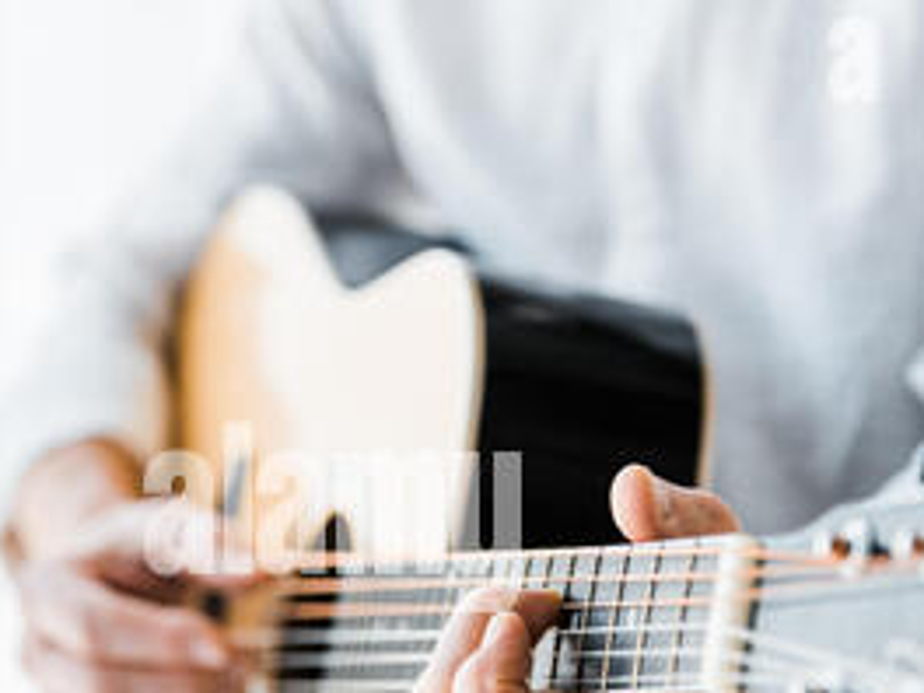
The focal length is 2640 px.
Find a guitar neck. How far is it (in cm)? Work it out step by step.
Location: (575, 656)
Edge pixels: (278, 631), (750, 610)
Size in the image = √((750 - 278)² + (631 - 610)²) = 472 px
True size ≈ 19.0 cm
Distance from the camera = focal length × true size / size in the image = 2640 × 19.0 / 472 = 106.3 cm
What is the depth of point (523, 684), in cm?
106.1
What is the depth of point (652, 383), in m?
1.223
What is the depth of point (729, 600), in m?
1.009
